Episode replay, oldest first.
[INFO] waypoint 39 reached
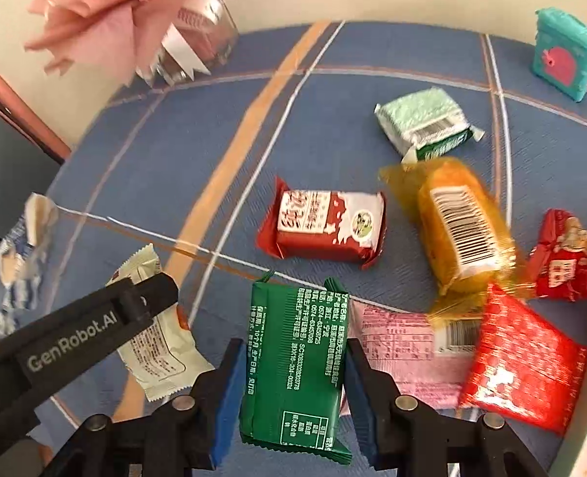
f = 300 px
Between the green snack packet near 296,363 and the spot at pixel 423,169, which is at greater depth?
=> the spot at pixel 423,169
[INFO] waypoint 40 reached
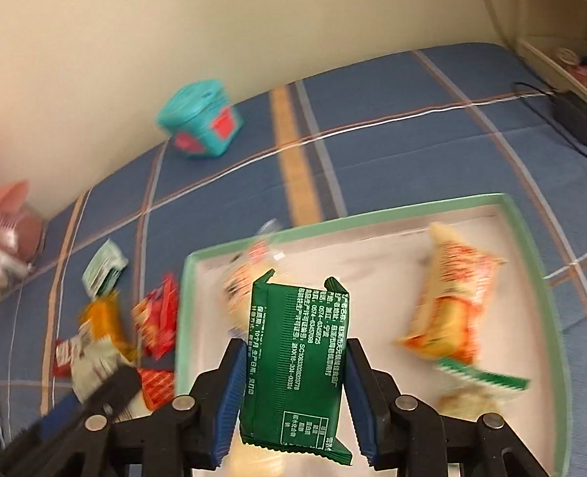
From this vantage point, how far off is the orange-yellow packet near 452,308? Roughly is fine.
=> 166mm
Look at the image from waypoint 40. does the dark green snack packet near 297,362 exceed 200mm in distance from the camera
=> no
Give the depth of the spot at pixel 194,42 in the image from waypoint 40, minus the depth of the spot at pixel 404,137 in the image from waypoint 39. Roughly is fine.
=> 178mm
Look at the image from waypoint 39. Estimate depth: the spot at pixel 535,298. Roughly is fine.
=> 140mm
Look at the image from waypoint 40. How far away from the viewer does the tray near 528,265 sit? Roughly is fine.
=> 180mm
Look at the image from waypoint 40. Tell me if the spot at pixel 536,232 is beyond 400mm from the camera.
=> no
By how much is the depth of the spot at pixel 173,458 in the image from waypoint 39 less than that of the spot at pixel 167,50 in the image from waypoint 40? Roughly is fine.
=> 324mm
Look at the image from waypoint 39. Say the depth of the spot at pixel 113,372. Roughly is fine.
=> 203mm
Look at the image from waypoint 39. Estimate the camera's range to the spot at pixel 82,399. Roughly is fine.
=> 200mm
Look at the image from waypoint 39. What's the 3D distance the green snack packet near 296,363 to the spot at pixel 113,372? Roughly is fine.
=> 196mm
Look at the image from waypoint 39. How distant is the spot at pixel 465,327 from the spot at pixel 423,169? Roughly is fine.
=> 92mm
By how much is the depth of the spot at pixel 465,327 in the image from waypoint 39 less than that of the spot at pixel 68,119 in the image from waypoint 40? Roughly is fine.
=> 284mm
